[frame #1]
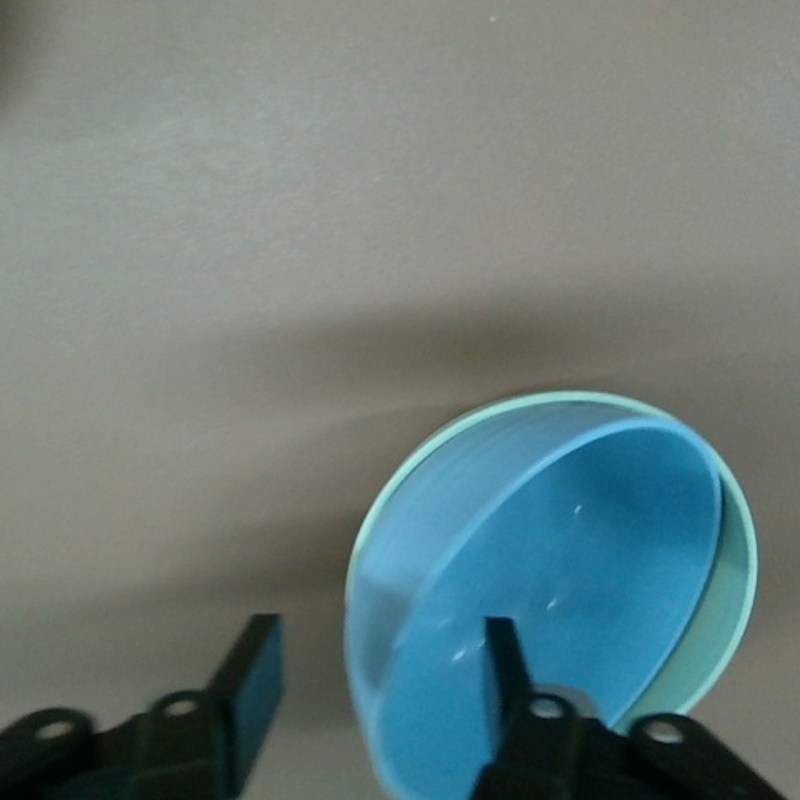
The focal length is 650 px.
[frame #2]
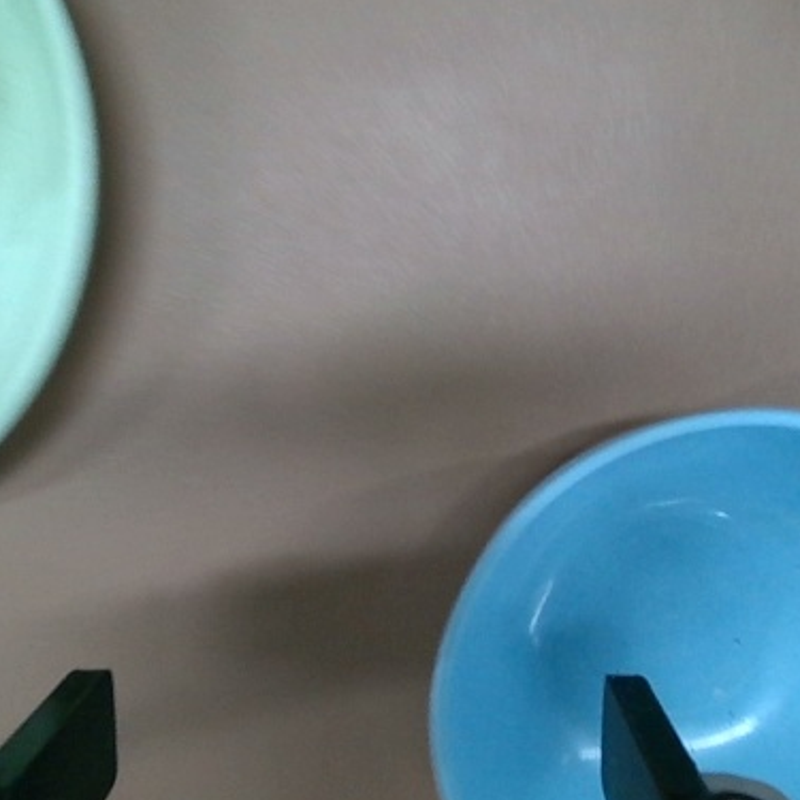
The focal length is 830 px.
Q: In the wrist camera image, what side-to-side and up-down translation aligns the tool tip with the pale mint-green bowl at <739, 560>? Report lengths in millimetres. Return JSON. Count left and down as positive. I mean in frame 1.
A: {"left_mm": -122, "down_mm": -3}
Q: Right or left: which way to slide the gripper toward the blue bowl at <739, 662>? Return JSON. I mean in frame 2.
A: {"estimate": "right"}
